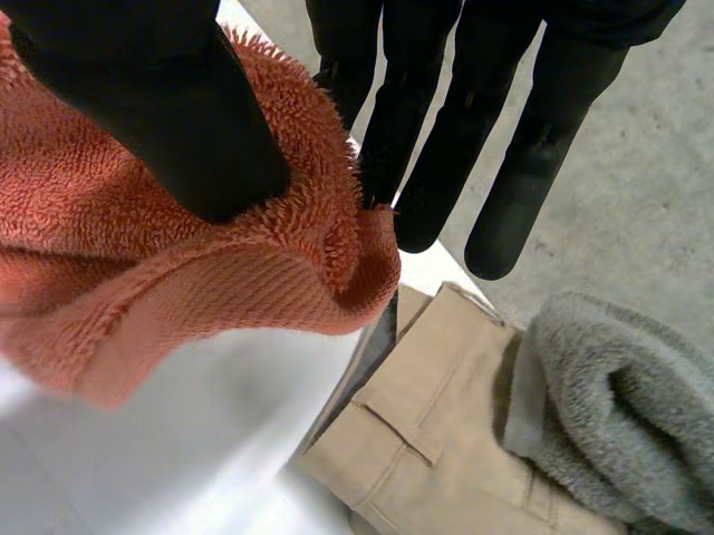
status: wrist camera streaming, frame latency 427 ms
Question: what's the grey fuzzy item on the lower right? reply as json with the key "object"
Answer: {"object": "towel"}

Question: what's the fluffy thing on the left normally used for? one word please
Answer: drying

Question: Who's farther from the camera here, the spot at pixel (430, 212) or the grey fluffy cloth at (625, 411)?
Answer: The grey fluffy cloth at (625, 411).

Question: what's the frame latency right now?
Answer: 427 ms

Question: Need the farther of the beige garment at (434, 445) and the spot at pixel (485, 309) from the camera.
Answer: The spot at pixel (485, 309).

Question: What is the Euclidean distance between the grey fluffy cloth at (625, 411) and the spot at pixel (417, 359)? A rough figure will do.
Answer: 110 millimetres.

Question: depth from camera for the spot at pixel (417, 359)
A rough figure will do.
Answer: 270 millimetres.

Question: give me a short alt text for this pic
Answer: black robot fingers at an orange towel

